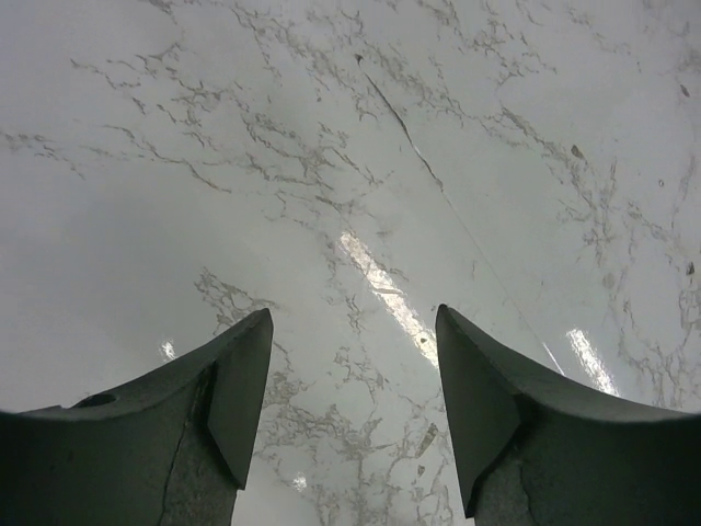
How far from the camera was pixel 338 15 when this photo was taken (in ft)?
0.836

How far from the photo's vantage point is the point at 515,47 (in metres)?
0.297

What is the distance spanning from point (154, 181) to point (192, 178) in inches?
0.75

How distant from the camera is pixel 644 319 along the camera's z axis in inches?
14.19

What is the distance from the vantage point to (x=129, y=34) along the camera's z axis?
0.219 meters

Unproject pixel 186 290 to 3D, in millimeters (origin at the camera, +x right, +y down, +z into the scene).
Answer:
(-94, 15, 238)

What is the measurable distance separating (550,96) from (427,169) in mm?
115

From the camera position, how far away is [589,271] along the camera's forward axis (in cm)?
33.6

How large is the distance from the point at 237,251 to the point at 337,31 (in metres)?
0.144

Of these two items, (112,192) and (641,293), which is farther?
(641,293)

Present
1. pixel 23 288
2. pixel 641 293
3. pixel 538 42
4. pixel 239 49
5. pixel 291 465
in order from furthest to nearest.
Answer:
pixel 641 293 → pixel 538 42 → pixel 291 465 → pixel 239 49 → pixel 23 288

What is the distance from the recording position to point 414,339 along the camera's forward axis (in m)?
0.288

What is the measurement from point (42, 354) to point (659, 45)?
0.479 metres

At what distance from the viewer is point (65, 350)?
22.0 cm

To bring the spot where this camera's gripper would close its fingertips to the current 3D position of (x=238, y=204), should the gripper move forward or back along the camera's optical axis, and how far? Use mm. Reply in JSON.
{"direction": "forward", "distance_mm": 94}

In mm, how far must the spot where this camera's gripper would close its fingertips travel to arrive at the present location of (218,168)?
138

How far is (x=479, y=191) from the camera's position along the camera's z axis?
29.6 centimetres

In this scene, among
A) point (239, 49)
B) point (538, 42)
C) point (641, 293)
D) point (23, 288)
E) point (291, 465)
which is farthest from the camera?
point (641, 293)

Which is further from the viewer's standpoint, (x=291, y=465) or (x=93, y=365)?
(x=291, y=465)

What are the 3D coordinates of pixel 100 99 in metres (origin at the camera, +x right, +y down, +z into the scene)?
(-0.131, -0.085, 0.217)

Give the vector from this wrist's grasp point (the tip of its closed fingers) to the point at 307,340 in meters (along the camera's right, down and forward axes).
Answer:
(-0.029, 0.028, 0.114)

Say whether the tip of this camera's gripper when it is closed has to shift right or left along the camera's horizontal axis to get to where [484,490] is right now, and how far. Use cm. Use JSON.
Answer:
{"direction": "right", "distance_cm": 3.1}

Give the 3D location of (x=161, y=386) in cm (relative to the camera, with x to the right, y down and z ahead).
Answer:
(-3.8, 2.4, 8.3)

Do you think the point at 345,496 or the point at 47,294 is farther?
the point at 345,496

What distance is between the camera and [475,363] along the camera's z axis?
0.343ft

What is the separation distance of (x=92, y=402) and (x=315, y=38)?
0.781 feet
